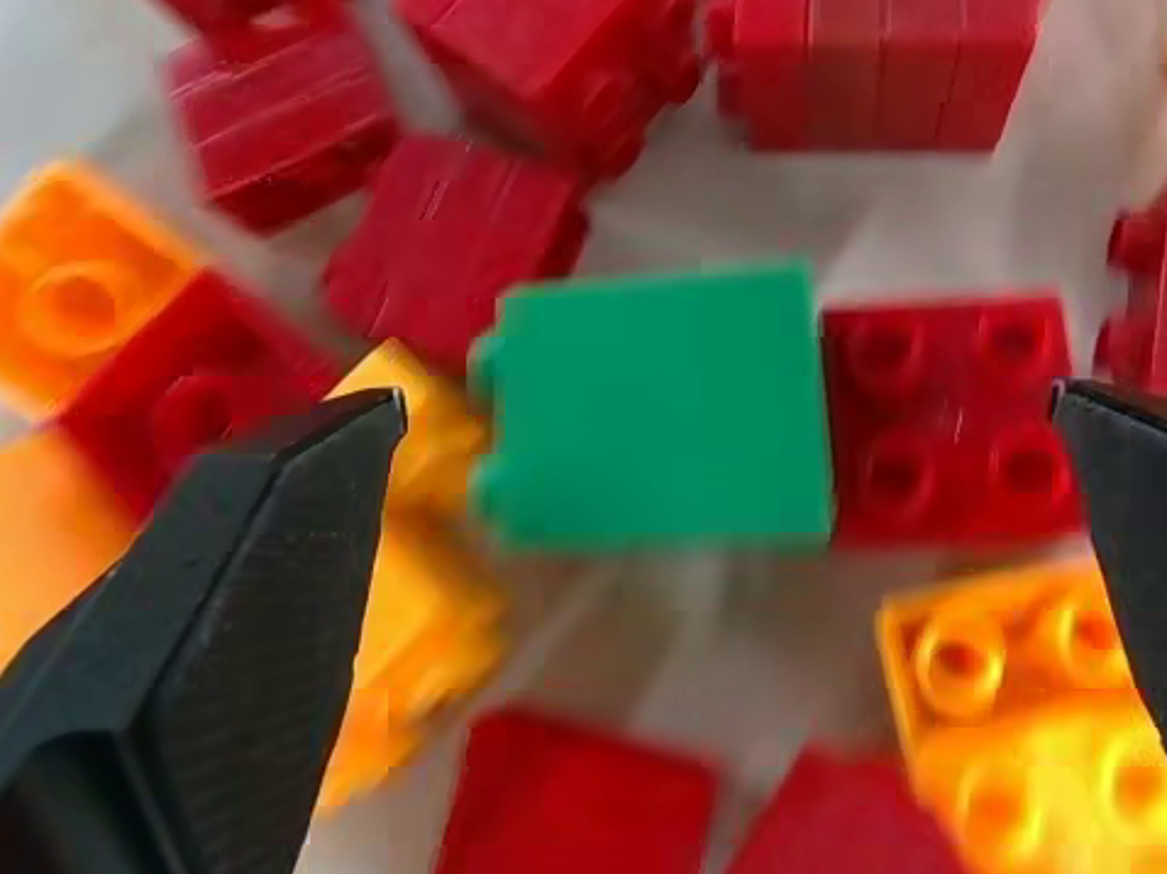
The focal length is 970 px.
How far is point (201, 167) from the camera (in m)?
0.136
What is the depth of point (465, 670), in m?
0.115
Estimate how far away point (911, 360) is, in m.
0.116
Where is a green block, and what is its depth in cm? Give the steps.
Position in the image: (660, 399)
Edges: (493, 409), (822, 406)
Span in pixels = √((822 − 493)² + (409 − 406)²) = 329 px
Actual span ≈ 3.7 cm
Distance from the camera = focal length × actual span / span in pixels = 970 × 3.7 / 329 = 10.9 cm
